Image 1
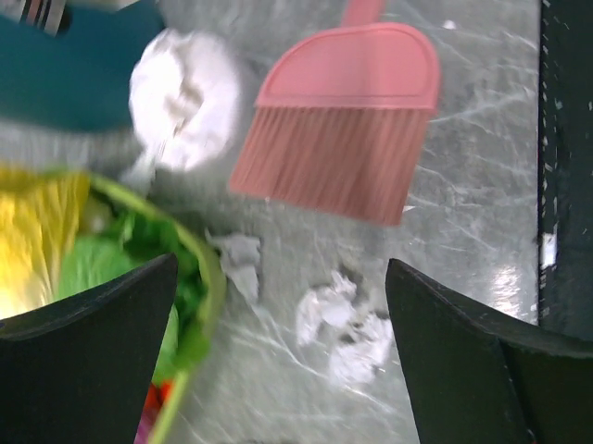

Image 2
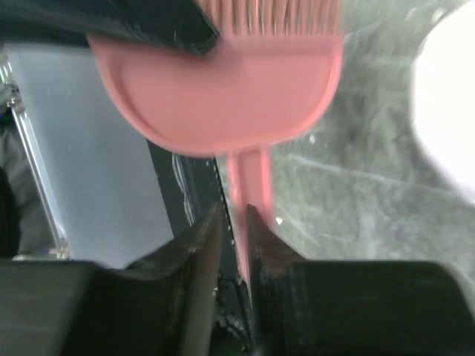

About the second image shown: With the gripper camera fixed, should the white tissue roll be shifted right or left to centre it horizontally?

Left

